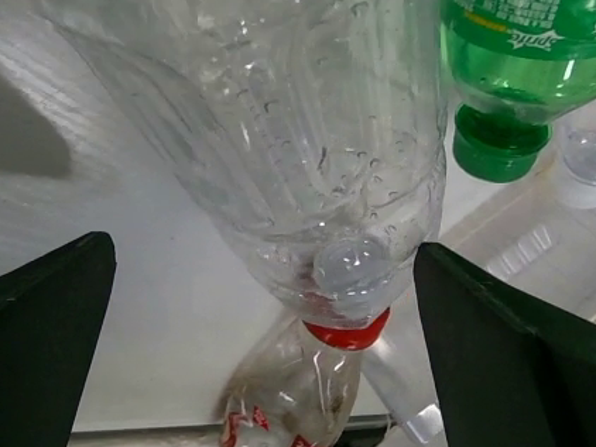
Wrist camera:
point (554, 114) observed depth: 0.164 m.
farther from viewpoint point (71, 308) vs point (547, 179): Point (547, 179).
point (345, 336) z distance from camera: 0.248 m.
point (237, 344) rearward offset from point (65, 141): 0.136 m.
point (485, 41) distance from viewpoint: 0.141 m.
